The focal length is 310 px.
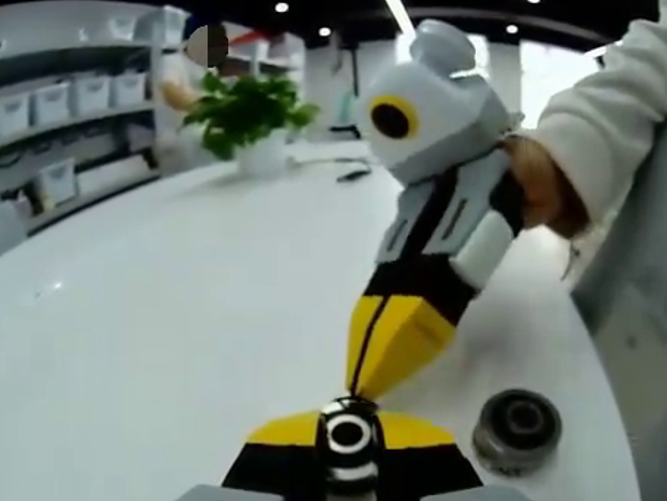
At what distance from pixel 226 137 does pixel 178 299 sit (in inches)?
23.05

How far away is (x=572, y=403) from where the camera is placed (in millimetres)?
121

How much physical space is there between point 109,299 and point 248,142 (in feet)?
1.862

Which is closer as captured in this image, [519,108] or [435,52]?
[435,52]

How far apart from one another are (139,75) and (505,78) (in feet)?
15.699

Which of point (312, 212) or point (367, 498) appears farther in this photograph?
point (312, 212)

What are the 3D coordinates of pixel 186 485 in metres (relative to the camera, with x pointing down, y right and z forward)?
(0.104, -0.068, 0.101)

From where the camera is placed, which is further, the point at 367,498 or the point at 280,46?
the point at 280,46

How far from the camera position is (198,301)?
0.250 meters

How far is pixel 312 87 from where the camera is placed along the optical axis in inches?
182.33

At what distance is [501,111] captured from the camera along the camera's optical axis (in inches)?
5.47

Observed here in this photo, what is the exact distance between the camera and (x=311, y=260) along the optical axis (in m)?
0.312

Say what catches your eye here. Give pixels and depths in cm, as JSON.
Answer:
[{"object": "small metal wheel", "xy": [348, 442], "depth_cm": 10.8}]

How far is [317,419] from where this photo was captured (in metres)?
0.101

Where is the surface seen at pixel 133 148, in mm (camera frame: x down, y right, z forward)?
(-939, -1787, 2288)

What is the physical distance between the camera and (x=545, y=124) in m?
0.174

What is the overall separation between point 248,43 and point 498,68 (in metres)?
3.653

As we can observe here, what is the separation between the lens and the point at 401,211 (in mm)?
190
